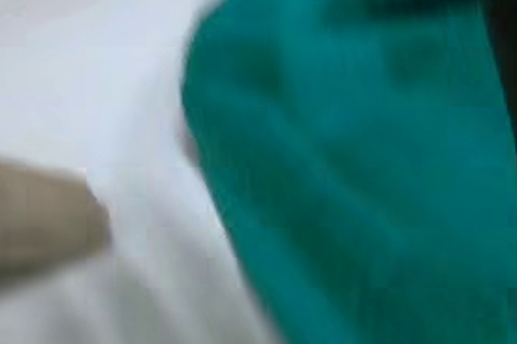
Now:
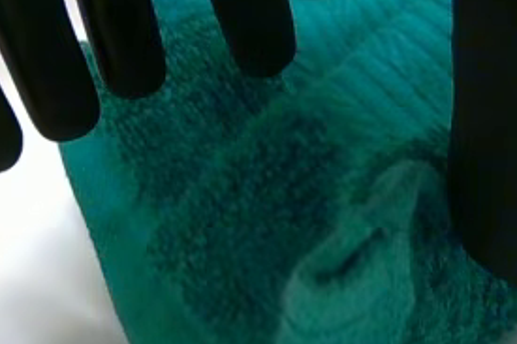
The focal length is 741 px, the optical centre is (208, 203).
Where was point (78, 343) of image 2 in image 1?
[125, 173]
